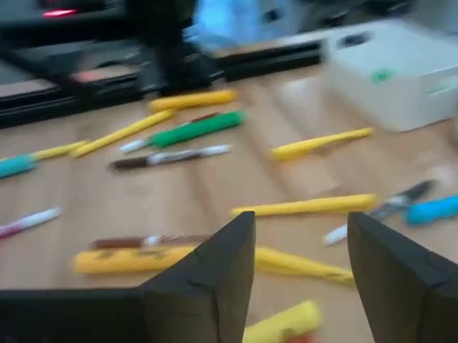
Input: Straight-line from the fingertips, is the pink marker near (11, 228) further than 23 inches away? (yes/no)
Output: No.
Input: The pink marker near (11, 228) is the target. Which way does the yellow marker near (284, 153) have to move in the image to reach it, right or left?
Output: Left.
Input: Down or up in the picture: which way must the yellow marker near (284, 153) go to end up at the pink marker near (11, 228)?
Output: Down.
